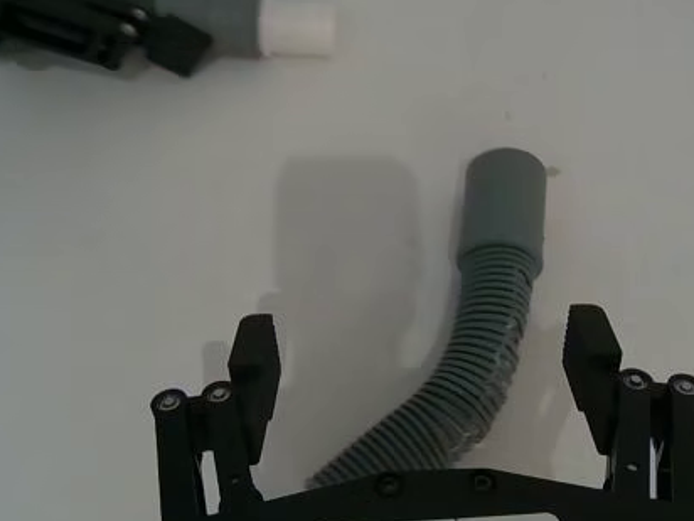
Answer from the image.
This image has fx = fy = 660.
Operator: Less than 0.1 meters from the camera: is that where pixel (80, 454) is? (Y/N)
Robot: N.
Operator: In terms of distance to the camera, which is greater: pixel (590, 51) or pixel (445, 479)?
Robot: Pixel (590, 51).
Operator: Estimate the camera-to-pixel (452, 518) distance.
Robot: 0.112 meters.
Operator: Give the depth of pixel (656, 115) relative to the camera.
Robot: 0.316 meters.
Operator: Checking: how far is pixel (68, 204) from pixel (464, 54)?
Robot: 0.200 meters.
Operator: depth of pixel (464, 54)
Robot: 0.335 meters.
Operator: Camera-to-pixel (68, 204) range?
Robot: 0.265 meters.
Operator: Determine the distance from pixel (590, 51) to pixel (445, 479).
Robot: 0.291 meters.
